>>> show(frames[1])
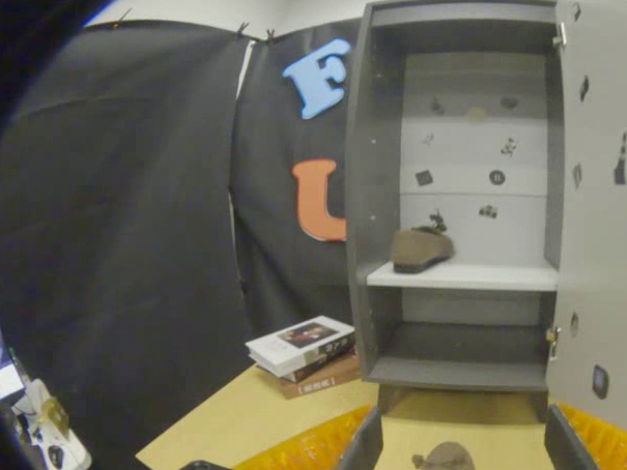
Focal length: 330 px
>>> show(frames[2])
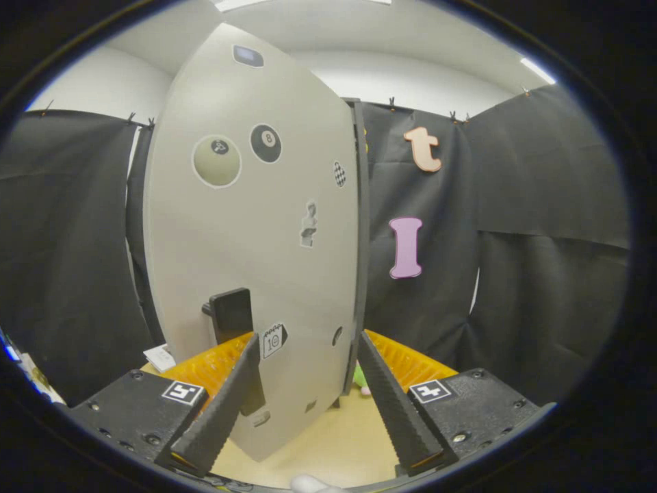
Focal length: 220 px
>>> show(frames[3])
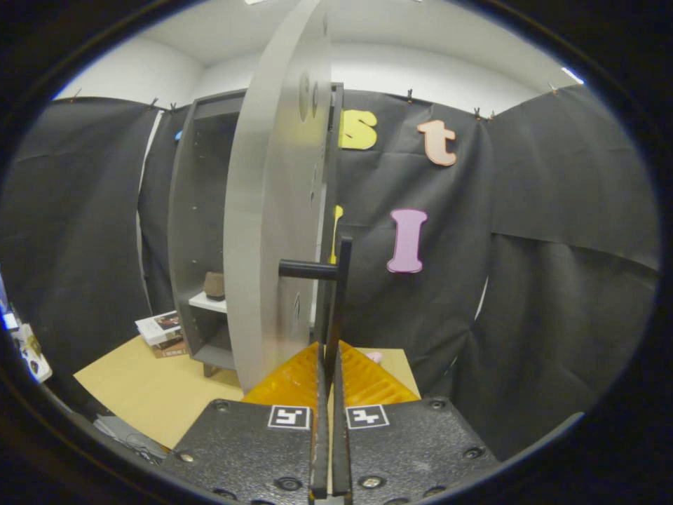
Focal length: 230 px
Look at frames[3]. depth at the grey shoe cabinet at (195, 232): 52.5 centimeters.
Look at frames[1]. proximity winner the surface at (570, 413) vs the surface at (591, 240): The surface at (570, 413).
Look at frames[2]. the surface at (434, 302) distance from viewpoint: 95.5 centimeters.
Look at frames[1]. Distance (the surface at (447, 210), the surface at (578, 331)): 46.3 centimeters.
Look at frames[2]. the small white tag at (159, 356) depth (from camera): 51.1 centimeters.
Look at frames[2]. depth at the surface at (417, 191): 91.0 centimeters.
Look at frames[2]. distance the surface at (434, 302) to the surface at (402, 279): 23.9 centimeters.
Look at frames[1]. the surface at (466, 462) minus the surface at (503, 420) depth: -14.4 centimeters.
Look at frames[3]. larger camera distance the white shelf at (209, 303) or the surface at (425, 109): The surface at (425, 109).
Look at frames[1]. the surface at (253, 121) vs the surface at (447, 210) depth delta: 45.5 centimeters.
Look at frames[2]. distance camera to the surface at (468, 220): 90.9 centimeters.
